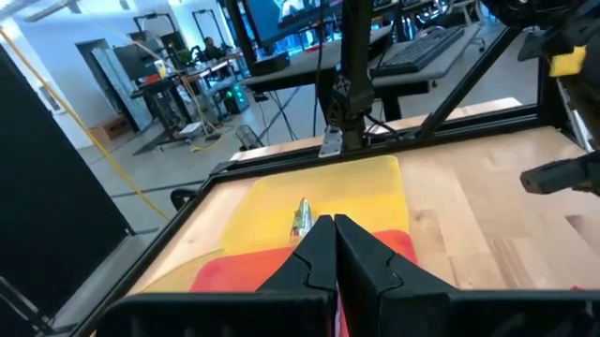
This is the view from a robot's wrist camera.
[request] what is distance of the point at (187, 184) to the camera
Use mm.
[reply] 3192 millimeters
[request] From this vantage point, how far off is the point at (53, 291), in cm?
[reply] 200.2 centimeters
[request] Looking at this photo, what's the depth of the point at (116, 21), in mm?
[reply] 5107 millimeters
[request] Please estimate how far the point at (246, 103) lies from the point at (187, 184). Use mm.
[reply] 2455 millimeters
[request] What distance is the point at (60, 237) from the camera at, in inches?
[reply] 83.0 inches
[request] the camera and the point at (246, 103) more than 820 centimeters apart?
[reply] No
